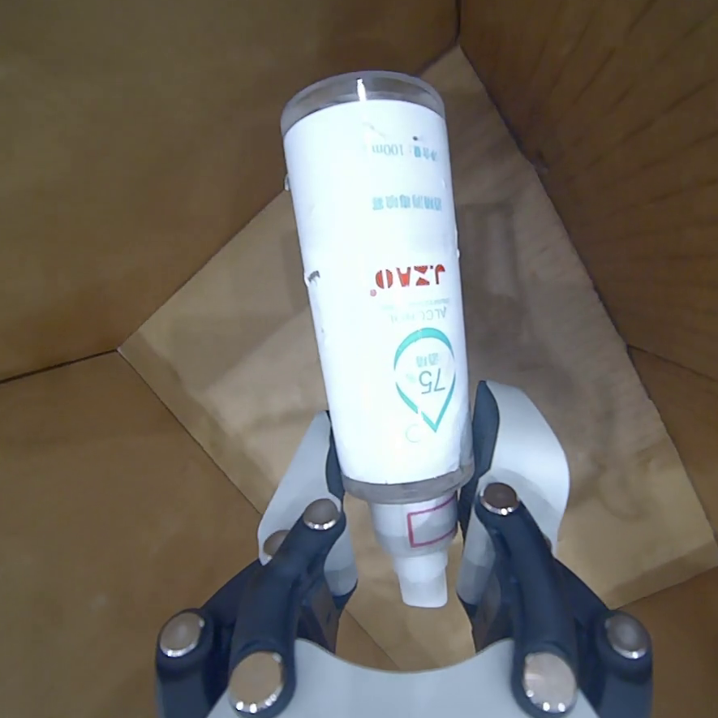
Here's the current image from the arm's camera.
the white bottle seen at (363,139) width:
38 mm.
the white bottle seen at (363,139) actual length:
141 mm.
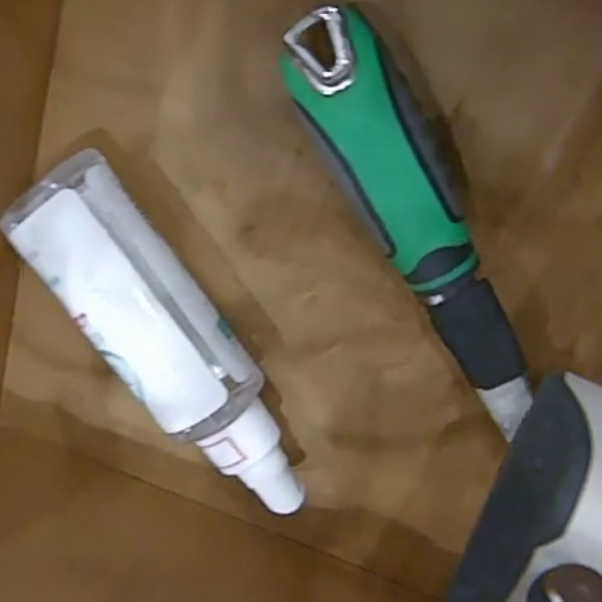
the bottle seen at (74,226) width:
40 mm.
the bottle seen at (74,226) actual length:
152 mm.
